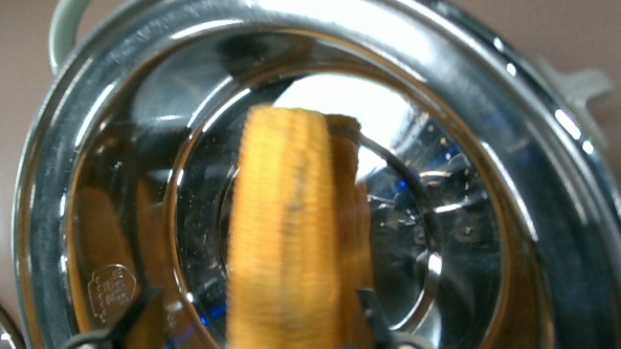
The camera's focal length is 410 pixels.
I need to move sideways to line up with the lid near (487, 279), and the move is 4.3 inches right.
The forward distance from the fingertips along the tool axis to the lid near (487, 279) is 1.4 inches.
